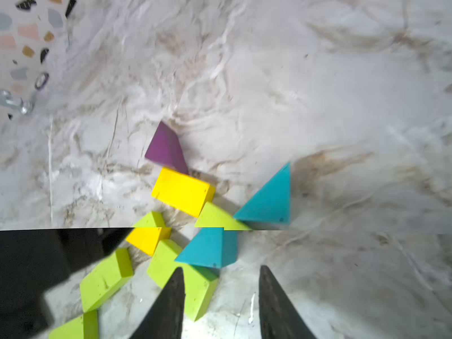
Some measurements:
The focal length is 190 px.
Judging by eye, the teal triangle @ (207,246) is fifteen centimetres from the camera.
Horizontally, the teal triangle @ (207,246) is offset from the gripper to the left.
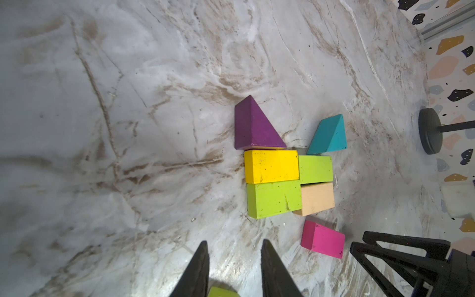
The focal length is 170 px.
Judging by eye, the magenta block @ (322,239) is nineteen centimetres from the camera.
Horizontally, the tan block @ (317,198) is offset from the gripper to the right.
